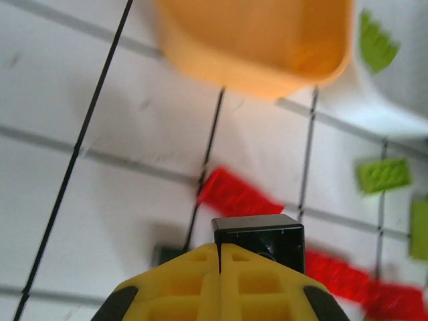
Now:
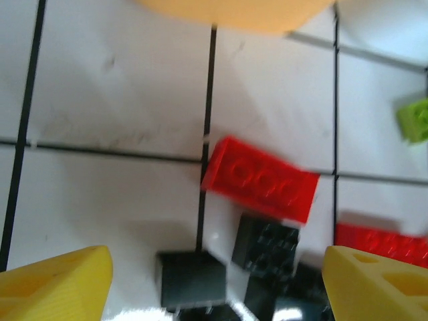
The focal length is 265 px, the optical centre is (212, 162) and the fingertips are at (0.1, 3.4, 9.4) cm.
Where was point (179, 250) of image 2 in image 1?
[172, 246]
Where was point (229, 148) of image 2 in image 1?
[220, 174]
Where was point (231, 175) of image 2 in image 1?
[219, 194]
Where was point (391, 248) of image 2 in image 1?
[336, 271]
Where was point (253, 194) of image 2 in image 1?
[233, 211]
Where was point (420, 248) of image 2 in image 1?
[361, 276]
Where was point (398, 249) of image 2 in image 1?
[342, 273]
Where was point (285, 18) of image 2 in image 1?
[277, 88]
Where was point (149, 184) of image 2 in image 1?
[159, 192]
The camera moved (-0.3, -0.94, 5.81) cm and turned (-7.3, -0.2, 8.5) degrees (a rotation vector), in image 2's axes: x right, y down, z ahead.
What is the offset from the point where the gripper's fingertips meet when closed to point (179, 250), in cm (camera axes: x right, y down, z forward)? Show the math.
Same point in image 1: (172, 246)
Lens distortion: small
With the camera's turn undone = (172, 246) rotated by (7.3, 0.2, -8.5) degrees = (184, 215)
Parallax in y = 215 - 250 = -35 px
Pixels from centre = 215 - 162 = 53 px
Depth = (focal length * move down - pixels from centre * move ahead) / parallax = (265 * (-0.94) - 53 * 5.81) / (-35) = (-249.1 - 307.93) / (-35) = -557.03 / (-35) = 15.9 cm
Right of the camera = (x - centre x) * depth / focal length = (179 - 212) * 15.9 / 265 = -2.0 cm
Down from the camera = (y - centre y) * depth / focal length = (250 - 162) * 15.9 / 265 = 5.3 cm
Offset = (right, down, depth) - fingertips = (-2.0, 5.3, 15.9) - (0.1, 3.4, 9.4) = (-2.1, 1.9, 6.5) cm
Between the fingers? no
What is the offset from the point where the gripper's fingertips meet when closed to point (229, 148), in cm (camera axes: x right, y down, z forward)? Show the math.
Same point in image 1: (220, 174)
Lens distortion: small
With the camera's turn undone = (220, 174) rotated by (7.3, 0.2, -8.5) degrees = (220, 139)
Parallax in x = 220 - 229 = -9 px, too small to triangulate
Depth: about 14.6 cm
Right of the camera = (x - centre x) * depth / focal length = (229 - 212) * 14.6 / 265 = 0.9 cm
Down from the camera = (y - centre y) * depth / focal length = (148 - 162) * 14.6 / 265 = -0.8 cm
Offset = (right, down, depth) - fingertips = (0.9, -0.8, 14.6) - (0.1, 3.4, 9.4) = (0.8, -4.2, 5.2) cm
Between the fingers? no
